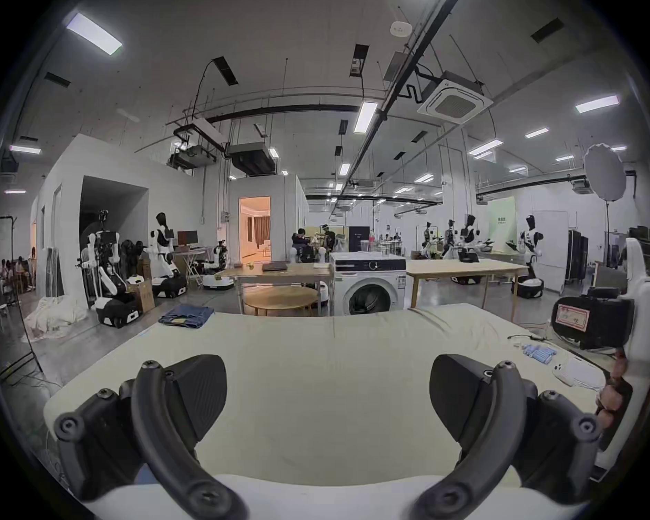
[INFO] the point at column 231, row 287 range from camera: 3.75 m
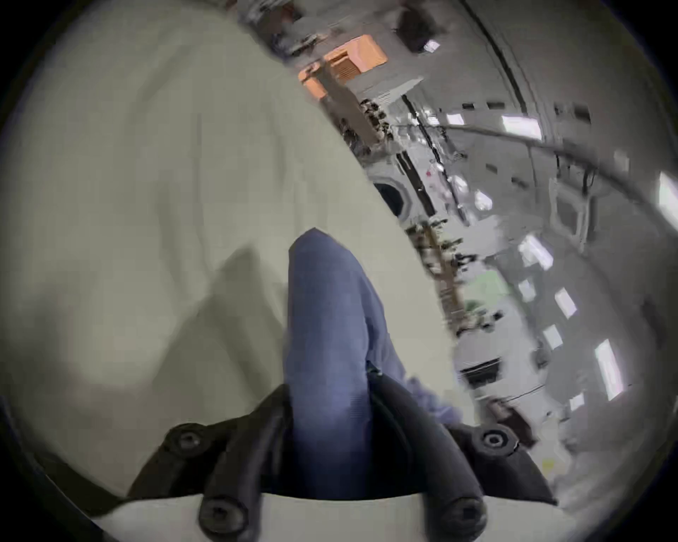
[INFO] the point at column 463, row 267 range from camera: 4.04 m
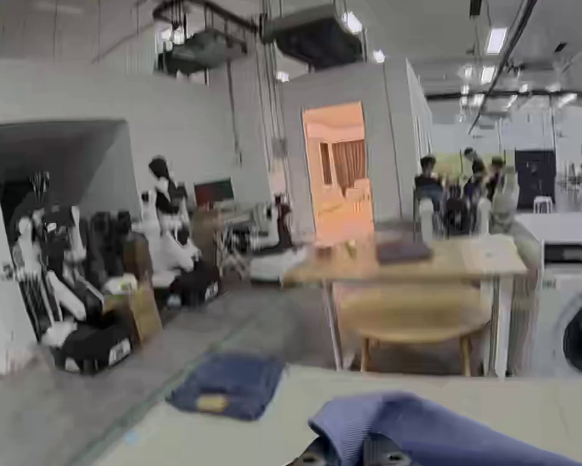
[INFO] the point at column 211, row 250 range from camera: 4.54 m
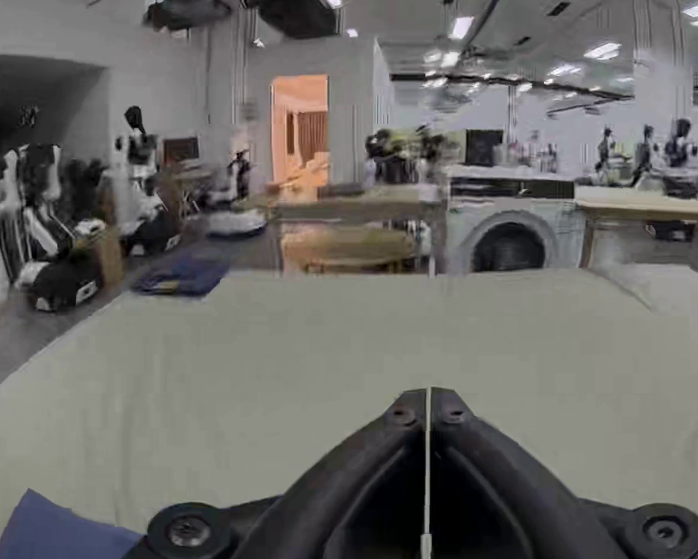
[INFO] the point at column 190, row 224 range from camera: 4.37 m
